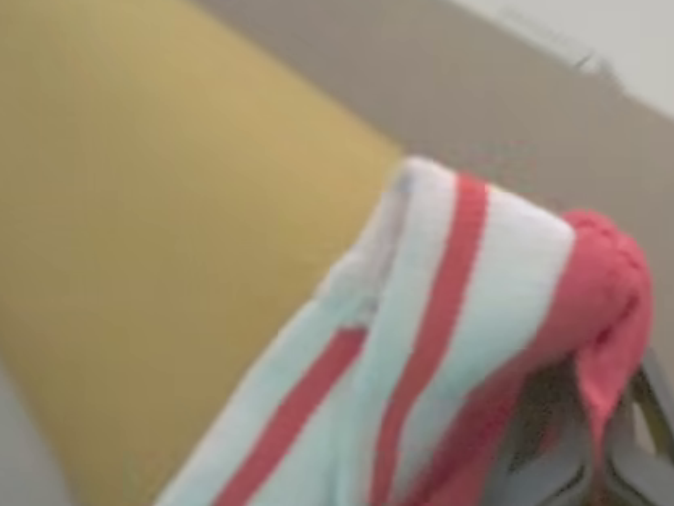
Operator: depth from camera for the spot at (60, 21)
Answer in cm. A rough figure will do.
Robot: Approx. 102cm.
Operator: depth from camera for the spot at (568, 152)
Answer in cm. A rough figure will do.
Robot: Approx. 89cm.
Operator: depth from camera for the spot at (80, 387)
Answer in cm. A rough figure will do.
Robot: Approx. 78cm.
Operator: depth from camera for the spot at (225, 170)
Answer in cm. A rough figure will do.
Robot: Approx. 77cm.
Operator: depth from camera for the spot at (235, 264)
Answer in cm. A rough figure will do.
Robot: Approx. 72cm.
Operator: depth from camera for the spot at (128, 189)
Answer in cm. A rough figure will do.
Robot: Approx. 83cm.
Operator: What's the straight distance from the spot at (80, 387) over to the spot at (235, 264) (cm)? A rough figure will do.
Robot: Approx. 18cm.
